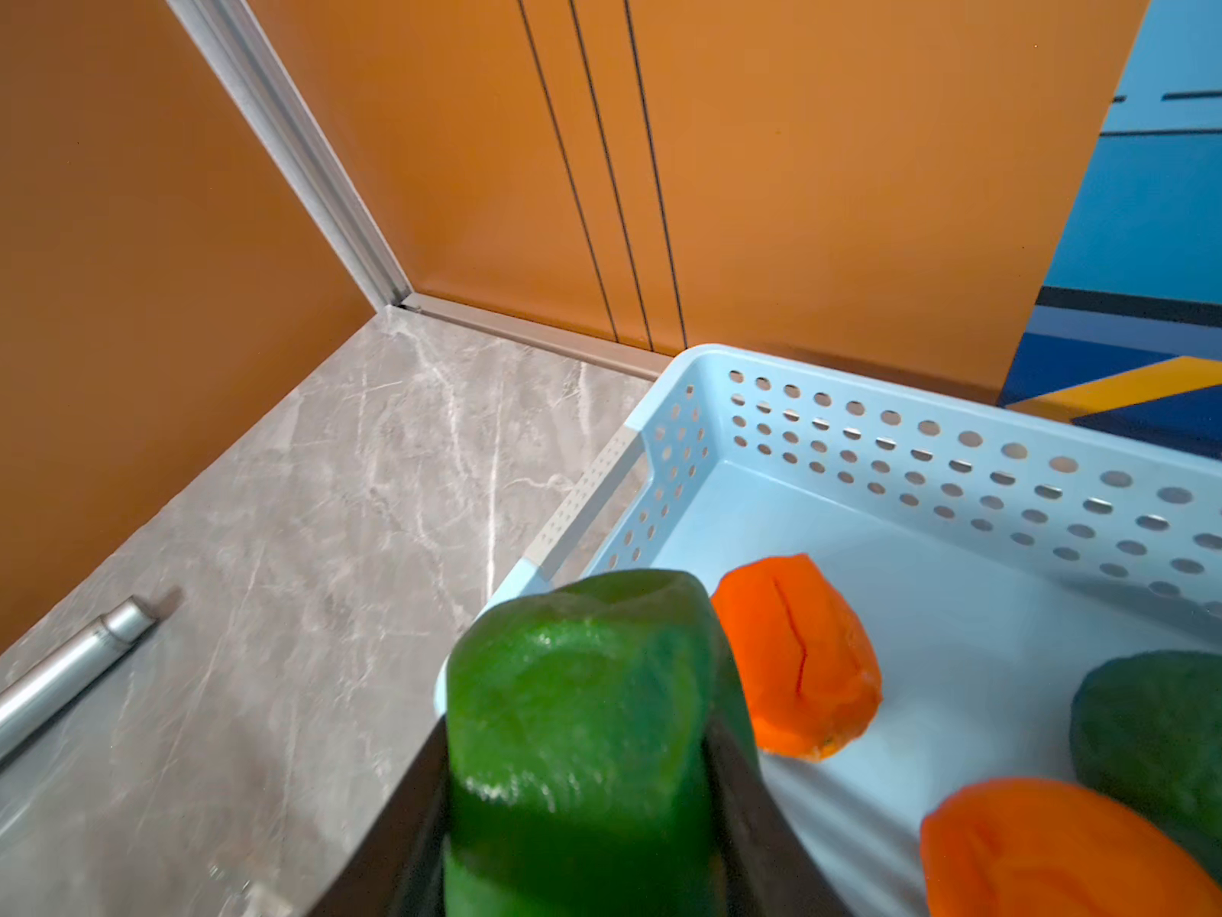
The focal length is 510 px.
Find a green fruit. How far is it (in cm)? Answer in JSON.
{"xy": [590, 676], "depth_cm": 8.0}
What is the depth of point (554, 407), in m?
0.41
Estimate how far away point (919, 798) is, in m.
0.20
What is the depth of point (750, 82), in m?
0.26
